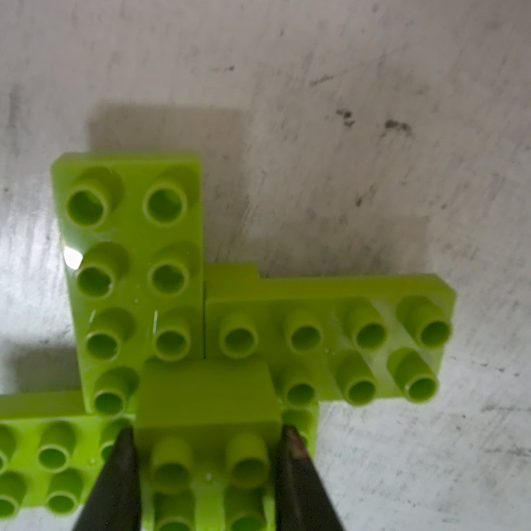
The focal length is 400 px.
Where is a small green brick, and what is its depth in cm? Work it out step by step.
Pixel: (350, 337)
Edge pixels: (205, 330), (443, 345)
Apparent size = sqrt((443 - 205)**2 + (345 - 330)**2) = 238 px
Real size ~ 6.1 cm
Depth = focal length * real size / apparent size = 400 * 6.1 / 238 = 10.3 cm
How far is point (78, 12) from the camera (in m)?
0.094
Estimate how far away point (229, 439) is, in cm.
8.6
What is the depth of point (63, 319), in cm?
11.9
